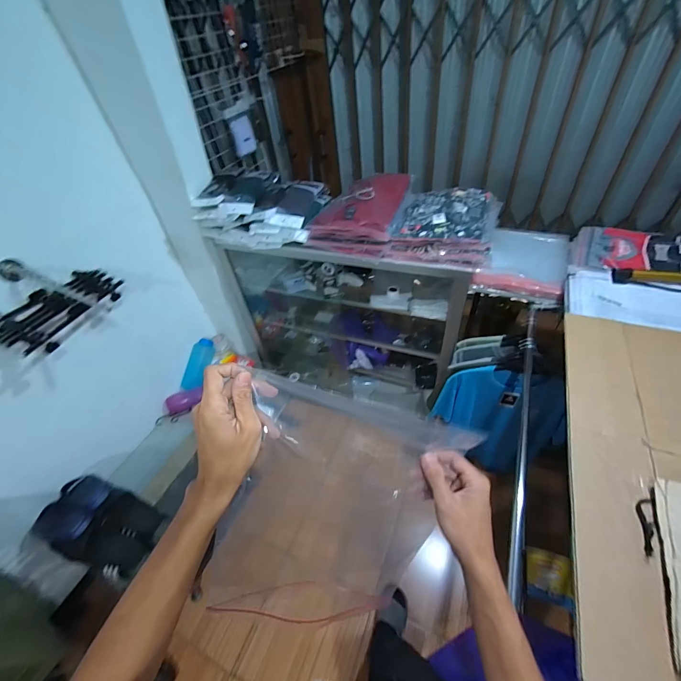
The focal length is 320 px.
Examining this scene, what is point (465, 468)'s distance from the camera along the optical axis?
16.19 inches

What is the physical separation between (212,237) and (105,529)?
3.482 feet

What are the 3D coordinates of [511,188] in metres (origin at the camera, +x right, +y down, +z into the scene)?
(0.986, -0.875, 1.822)

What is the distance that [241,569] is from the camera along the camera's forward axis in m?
1.421

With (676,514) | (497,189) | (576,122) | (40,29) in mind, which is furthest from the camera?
(497,189)

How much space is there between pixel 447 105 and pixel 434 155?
242mm

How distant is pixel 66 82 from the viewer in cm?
90.9

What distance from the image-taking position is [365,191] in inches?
42.99

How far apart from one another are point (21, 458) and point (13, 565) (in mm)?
355

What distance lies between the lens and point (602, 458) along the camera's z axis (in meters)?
0.582

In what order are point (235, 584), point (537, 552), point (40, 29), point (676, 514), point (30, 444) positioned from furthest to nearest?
1. point (235, 584)
2. point (537, 552)
3. point (30, 444)
4. point (40, 29)
5. point (676, 514)

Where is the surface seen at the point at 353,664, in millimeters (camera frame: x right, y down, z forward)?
(46, 1141, 1113)

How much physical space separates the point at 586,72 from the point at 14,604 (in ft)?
9.574

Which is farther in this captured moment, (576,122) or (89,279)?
(576,122)

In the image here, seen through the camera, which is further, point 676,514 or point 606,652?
point 676,514

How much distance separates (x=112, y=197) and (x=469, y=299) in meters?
1.405

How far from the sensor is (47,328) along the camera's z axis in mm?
853

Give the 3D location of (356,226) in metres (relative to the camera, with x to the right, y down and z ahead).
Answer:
(0.052, -0.357, 0.994)

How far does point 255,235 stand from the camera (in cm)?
114.5

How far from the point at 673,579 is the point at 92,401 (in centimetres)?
160.6

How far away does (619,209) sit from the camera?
165.2 cm

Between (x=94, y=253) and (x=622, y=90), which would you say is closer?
(x=94, y=253)

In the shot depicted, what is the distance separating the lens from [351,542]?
149.8cm
